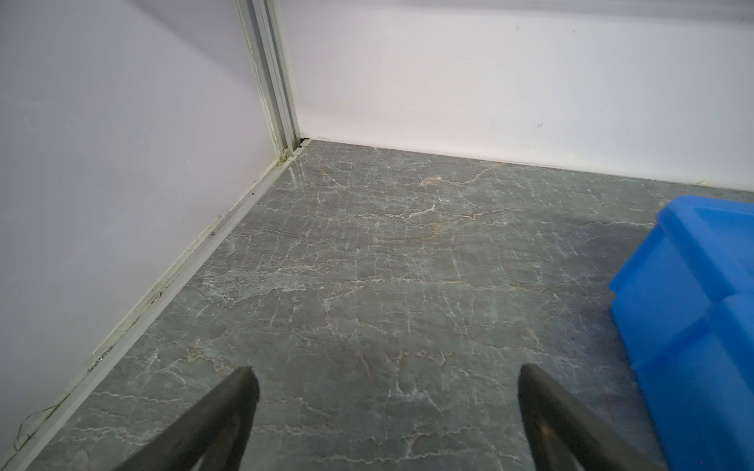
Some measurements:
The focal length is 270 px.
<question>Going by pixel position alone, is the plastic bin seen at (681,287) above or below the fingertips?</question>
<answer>In the picture, the plastic bin seen at (681,287) is above the fingertips.</answer>
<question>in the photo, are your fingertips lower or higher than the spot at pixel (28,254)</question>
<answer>The fingertips are lower in the photo.</answer>
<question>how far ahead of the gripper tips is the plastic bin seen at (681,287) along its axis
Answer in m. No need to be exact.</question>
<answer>Roughly 0.06 metres ahead of the tips.</answer>
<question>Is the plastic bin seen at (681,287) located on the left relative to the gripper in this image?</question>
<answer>No</answer>
